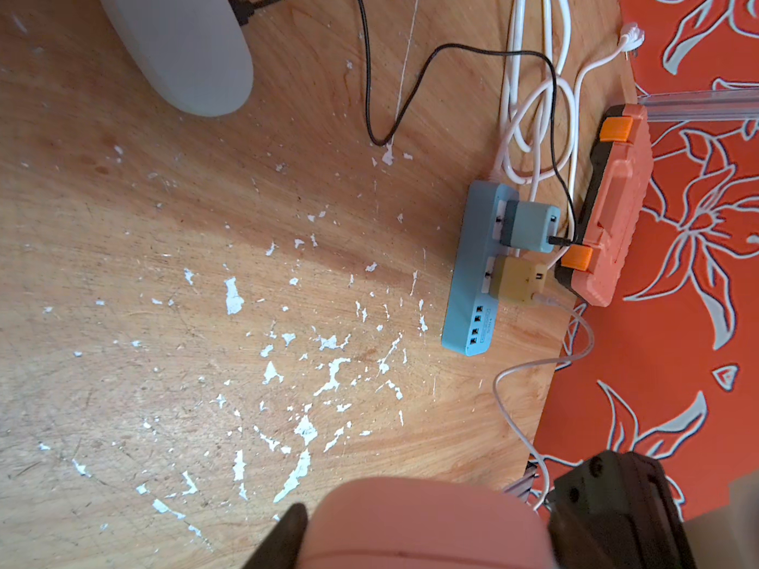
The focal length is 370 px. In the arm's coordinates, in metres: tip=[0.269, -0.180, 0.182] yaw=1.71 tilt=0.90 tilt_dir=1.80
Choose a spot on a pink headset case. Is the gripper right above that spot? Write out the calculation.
Pink headset case: pixel (424, 559)
Spot straight below the gripper: (179, 338)
Offset right in the image ≈ -0.018 m, ignoring height (the point only appears right of the landing spot because of the viewpoint)
Offset up in the image ≈ 0.020 m, ignoring height (the point only appears below the landing spot because of the viewpoint)
Image right, in the arm's axes = (cos(yaw), sin(yaw)) = (cos(1.71), sin(1.71)) = (-0.139, 0.990)
Image up, in the arm's axes = (-sin(yaw), cos(yaw)) = (-0.990, -0.139)
Move = offset right · image right + offset up · image up = -0.018 · (-0.139, 0.990) + 0.020 · (-0.990, -0.139) = (-0.017, -0.021) m
New position = tip + move = (0.269, -0.180) + (-0.017, -0.021) = (0.252, -0.201) m
Distance to move = √((-0.017)² + (-0.021)²) = 0.027 m
Lined up (within 0.02 m)? 0.027 ≥ 0.02, so no
